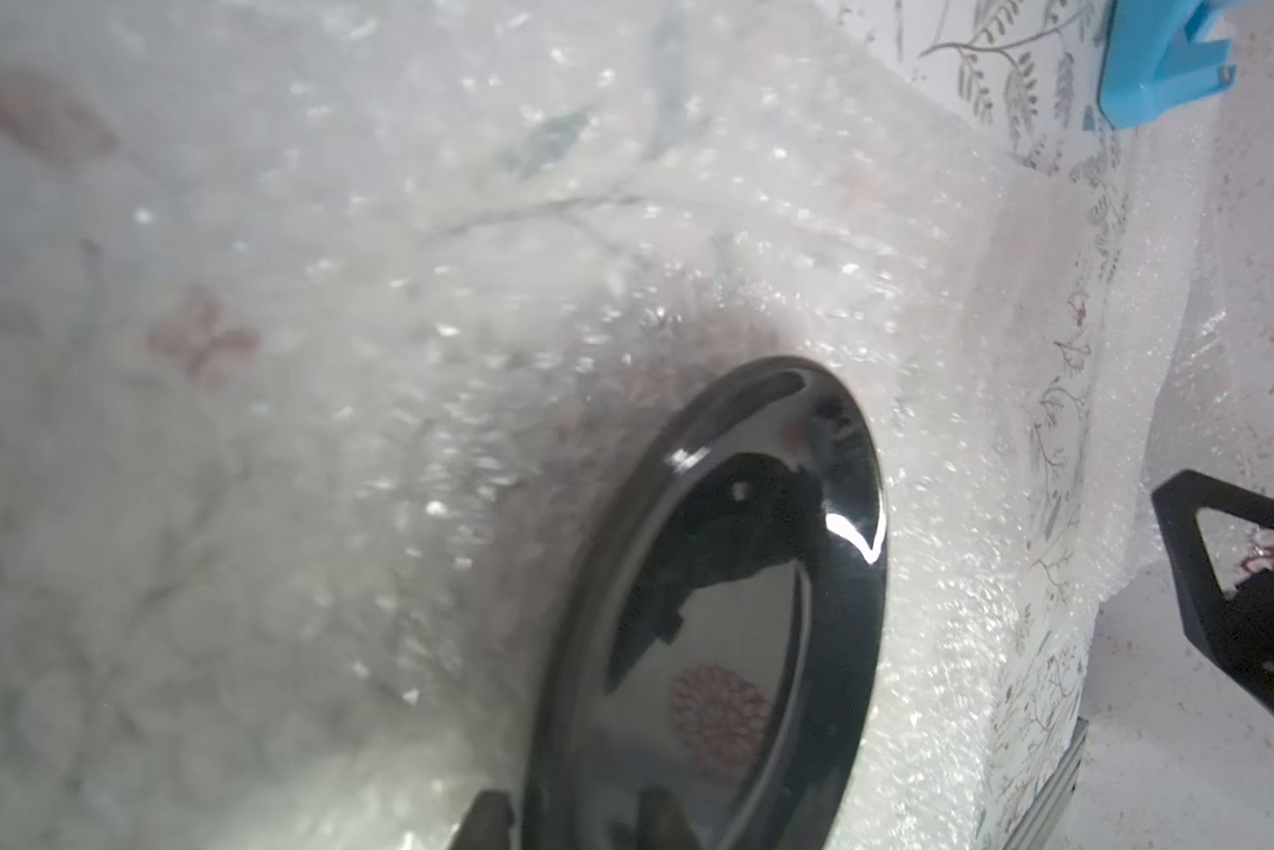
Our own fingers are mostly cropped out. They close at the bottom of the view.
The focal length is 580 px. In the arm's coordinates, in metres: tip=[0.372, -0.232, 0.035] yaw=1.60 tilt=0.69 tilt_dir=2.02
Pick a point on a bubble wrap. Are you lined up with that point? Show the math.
Bubble wrap: at (280, 277)
Where the gripper would land, going straight down: (537, 751)
Gap right in the picture ≈ -0.035 m
Gap up in the picture ≈ 0.079 m
Picture right, in the arm's axes = (cos(yaw), sin(yaw)) = (cos(1.60), sin(1.60)) = (-0.029, 1.000)
Picture up, in the arm's axes = (-sin(yaw), cos(yaw)) = (-1.000, -0.029)
Move = gap right · picture right + gap up · picture up = -0.035 · (-0.029, 1.000) + 0.079 · (-1.000, -0.029) = (-0.078, -0.037) m
Target = tip + move = (0.372, -0.232) + (-0.078, -0.037) = (0.294, -0.269) m
Length of the move = √((-0.078)² + (-0.037)²) = 0.086 m
Lined up (within 0.02 m)? 0.086 ≥ 0.02, so no
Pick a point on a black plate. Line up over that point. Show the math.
Black plate: at (707, 695)
Where the gripper would land, going straight down: (537, 751)
Gap right in the picture ≈ 0.050 m
Gap up in the picture ≈ -0.006 m, ignoring height (the point only appears above the landing spot because of the viewpoint)
Picture right, in the arm's axes = (cos(yaw), sin(yaw)) = (cos(1.60), sin(1.60)) = (-0.029, 1.000)
Picture up, in the arm's axes = (-sin(yaw), cos(yaw)) = (-1.000, -0.029)
Move = gap right · picture right + gap up · picture up = 0.050 · (-0.029, 1.000) + (-0.006) · (-1.000, -0.029) = (0.005, 0.050) m
Target = tip + move = (0.372, -0.232) + (0.005, 0.050) = (0.377, -0.182) m
Length of the move = √(0.005² + 0.050²) = 0.050 m
Lined up before moving (within 0.02 m)? 0.050 ≥ 0.02, so no
